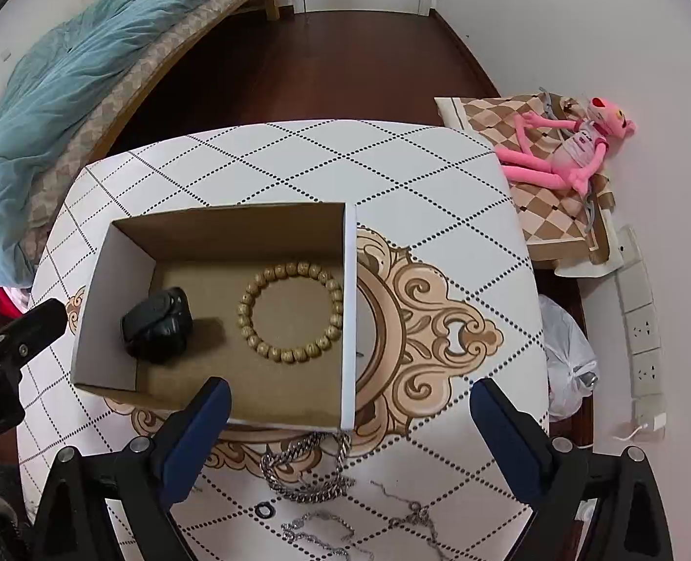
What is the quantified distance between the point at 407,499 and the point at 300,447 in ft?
0.274

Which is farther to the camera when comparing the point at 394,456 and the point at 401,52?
the point at 401,52

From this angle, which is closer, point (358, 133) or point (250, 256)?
point (250, 256)

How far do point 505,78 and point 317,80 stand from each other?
0.756 m

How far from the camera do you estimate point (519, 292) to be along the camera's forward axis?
219 mm

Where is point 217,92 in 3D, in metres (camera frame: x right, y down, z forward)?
(-0.565, -0.844, 1.060)

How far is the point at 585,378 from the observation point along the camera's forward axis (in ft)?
1.432

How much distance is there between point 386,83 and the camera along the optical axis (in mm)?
1051

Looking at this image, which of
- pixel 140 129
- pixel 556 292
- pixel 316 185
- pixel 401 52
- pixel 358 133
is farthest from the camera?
pixel 401 52

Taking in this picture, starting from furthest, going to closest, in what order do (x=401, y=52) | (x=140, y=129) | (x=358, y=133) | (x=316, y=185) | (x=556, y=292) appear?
1. (x=401, y=52)
2. (x=140, y=129)
3. (x=556, y=292)
4. (x=358, y=133)
5. (x=316, y=185)

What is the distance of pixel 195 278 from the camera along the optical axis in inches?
8.87

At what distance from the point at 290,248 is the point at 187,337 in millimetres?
105

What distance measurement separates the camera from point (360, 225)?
0.796 feet

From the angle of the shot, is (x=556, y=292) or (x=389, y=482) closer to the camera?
(x=389, y=482)

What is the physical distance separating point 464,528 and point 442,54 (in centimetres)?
178.4

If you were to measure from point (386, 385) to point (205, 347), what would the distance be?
0.134m

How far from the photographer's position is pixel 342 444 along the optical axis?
179 millimetres

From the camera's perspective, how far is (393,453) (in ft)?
0.581

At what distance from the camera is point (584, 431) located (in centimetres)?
48.5

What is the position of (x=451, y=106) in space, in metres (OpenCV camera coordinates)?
(0.264, -0.445, 0.637)

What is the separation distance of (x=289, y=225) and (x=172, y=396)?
156mm

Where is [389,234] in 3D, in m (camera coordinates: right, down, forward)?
(0.035, -0.037, 0.240)

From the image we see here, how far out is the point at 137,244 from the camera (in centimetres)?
20.0
